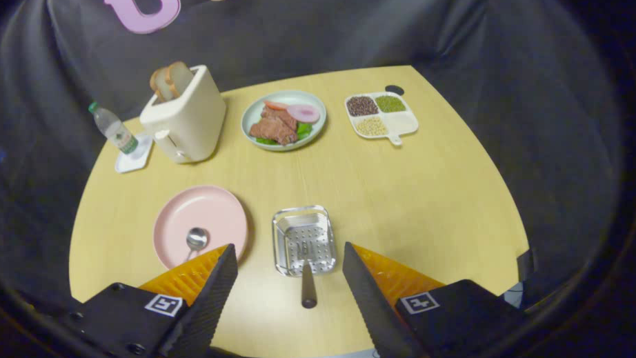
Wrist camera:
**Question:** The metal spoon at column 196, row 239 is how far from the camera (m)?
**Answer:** The metal spoon at column 196, row 239 sits about 0.364 m away.

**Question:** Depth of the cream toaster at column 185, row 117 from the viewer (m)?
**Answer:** Around 0.368 m.

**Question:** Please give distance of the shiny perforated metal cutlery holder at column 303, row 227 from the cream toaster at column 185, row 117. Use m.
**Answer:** 0.322 m or so.

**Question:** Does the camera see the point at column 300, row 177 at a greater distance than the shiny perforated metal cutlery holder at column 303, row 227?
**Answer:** yes

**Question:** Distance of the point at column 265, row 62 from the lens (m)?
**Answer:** Roughly 0.643 m from the viewpoint.

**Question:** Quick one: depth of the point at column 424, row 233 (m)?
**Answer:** Its depth is about 0.364 m.

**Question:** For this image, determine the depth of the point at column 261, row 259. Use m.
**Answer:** Its depth is about 0.356 m.

